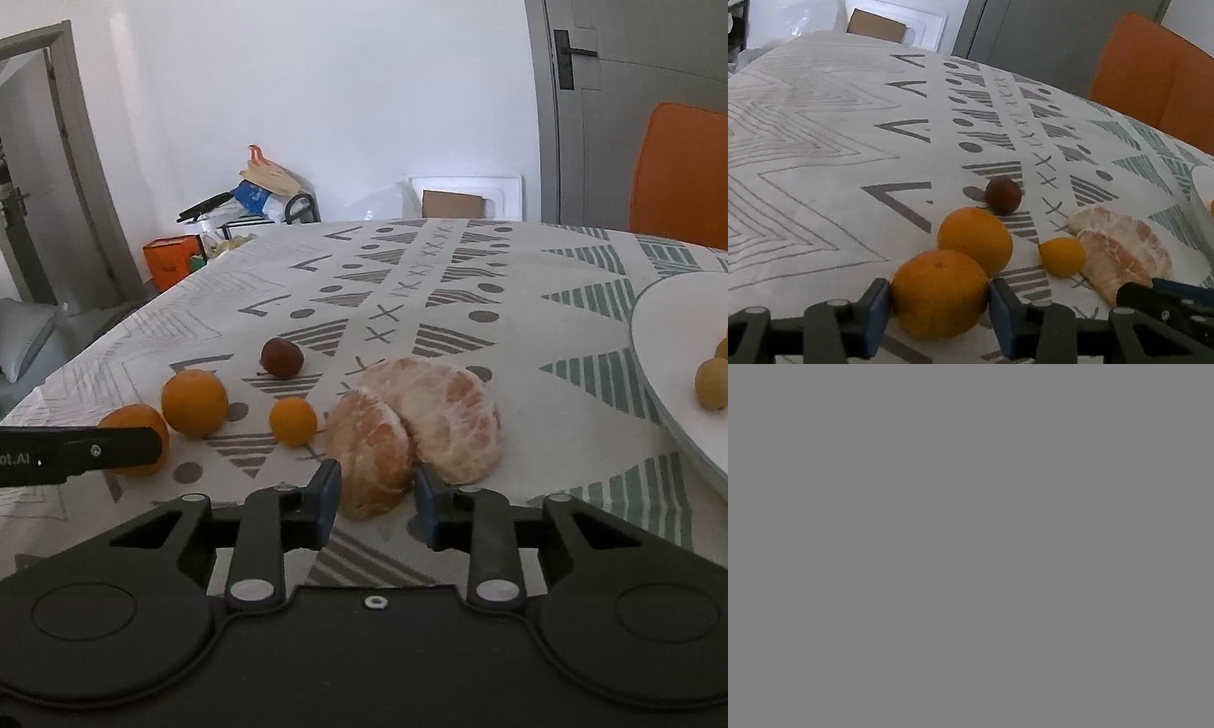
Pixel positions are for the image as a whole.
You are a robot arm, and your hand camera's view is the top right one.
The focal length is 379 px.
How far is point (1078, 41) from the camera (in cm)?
156.0
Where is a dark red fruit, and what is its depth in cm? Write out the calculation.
Pixel: (1003, 194)
Opposite edges: (987, 186), (1019, 205)
Size in the image = sqrt((1019 - 987)^2 + (205 - 186)^2) = 37 px
Physical size: about 2.5 cm
Distance = focal length * physical size / size in the image = 379 * 2.5 / 37 = 25.6 cm
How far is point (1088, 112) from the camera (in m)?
0.459
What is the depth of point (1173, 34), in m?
0.710
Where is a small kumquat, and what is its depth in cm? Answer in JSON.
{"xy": [1062, 257], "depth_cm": 21.2}
